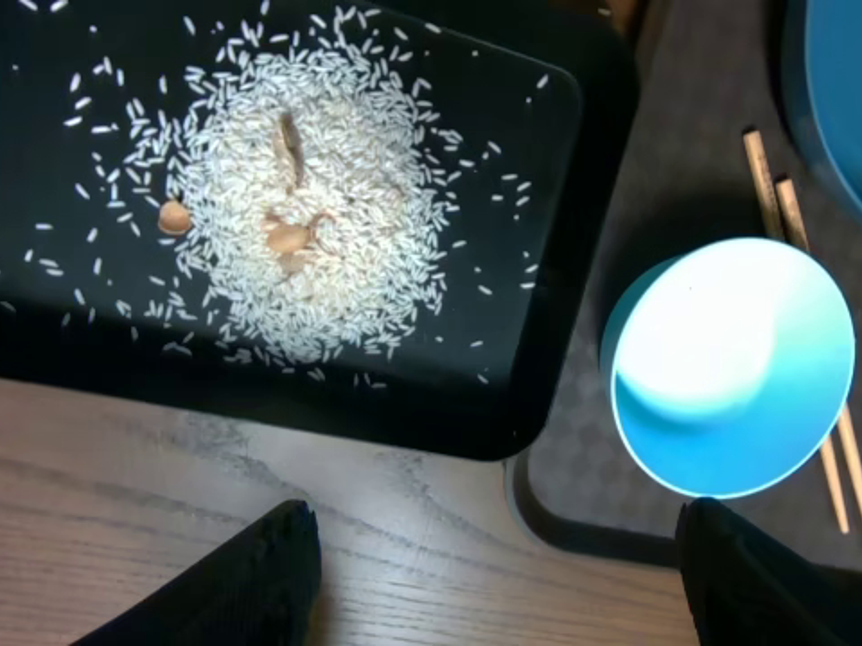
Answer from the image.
- sideways move to the bowl seen at (728,338) (m): 0.12 right
- TCP advance needed to reach the black tray seen at (440,413) (m): 0.16
- sensor-to-bowl seen at (728,338) distance (m): 0.30
